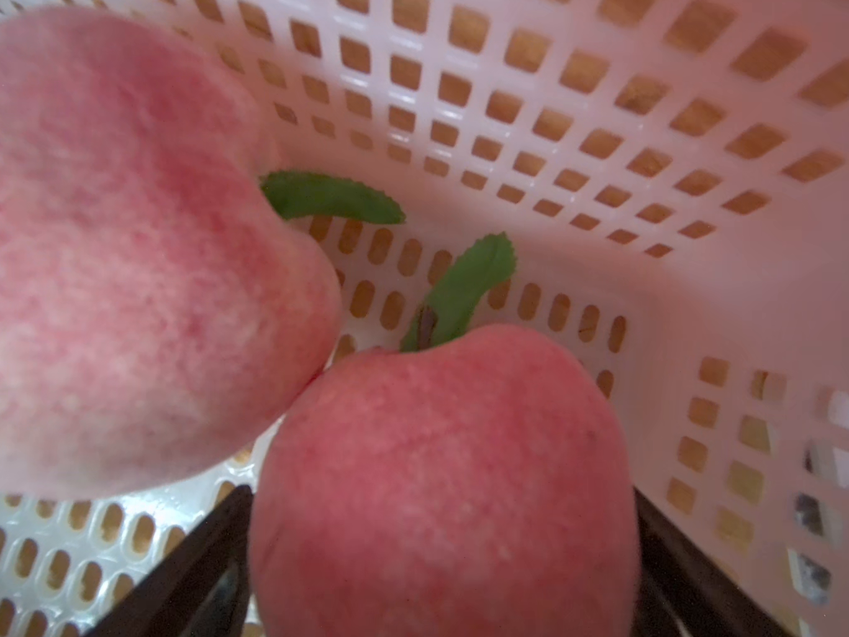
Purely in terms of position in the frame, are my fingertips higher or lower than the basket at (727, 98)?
lower
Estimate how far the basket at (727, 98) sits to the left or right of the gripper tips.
5 cm right
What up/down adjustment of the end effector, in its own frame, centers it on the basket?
8 cm up
